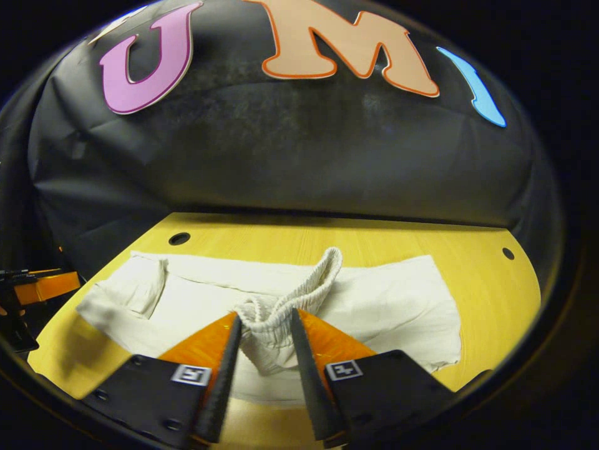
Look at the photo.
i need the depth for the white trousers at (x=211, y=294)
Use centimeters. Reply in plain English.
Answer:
The camera is 23.5 cm from the white trousers at (x=211, y=294).
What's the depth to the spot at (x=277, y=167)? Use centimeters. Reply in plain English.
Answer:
Maybe 32.3 cm.
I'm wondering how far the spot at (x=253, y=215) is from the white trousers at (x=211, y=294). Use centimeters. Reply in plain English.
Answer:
Best guess: 23.0 cm.
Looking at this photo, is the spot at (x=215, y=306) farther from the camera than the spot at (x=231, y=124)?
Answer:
no
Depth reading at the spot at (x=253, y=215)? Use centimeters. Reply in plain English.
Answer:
I'd say 42.4 cm.
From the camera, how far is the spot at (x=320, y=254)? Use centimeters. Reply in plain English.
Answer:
About 32.3 cm from the camera.
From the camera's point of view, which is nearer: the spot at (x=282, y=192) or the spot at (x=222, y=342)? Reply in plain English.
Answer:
The spot at (x=222, y=342) is in front.
